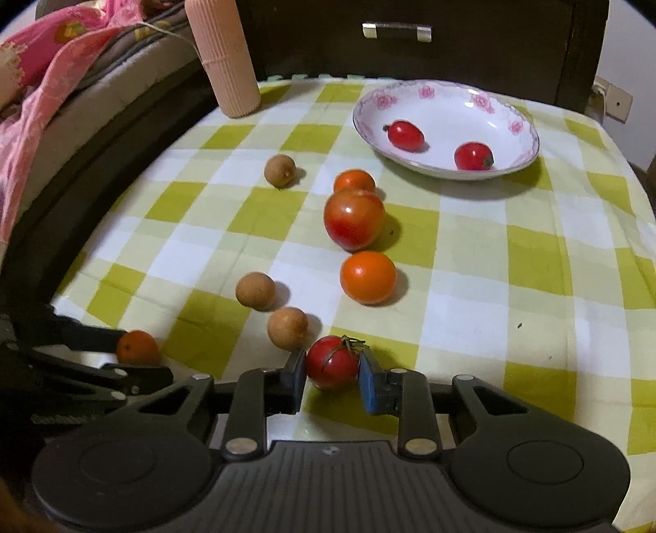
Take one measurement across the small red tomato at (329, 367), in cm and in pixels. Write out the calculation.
Real span ≈ 2.6 cm
Endpoints: (322, 388), (342, 336)
Apparent span = √((342 - 322)² + (388 - 336)²) = 56 px
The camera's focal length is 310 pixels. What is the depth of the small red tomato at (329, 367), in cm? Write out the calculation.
Distance = focal length · real span / apparent span = 310 · 2.6 / 56 = 14.4 cm
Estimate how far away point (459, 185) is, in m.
0.239
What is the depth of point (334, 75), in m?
0.386
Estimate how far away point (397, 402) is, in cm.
9.5
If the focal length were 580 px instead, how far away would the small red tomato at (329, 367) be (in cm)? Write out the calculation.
Distance = focal length · real span / apparent span = 580 · 2.6 / 56 = 26.9 cm
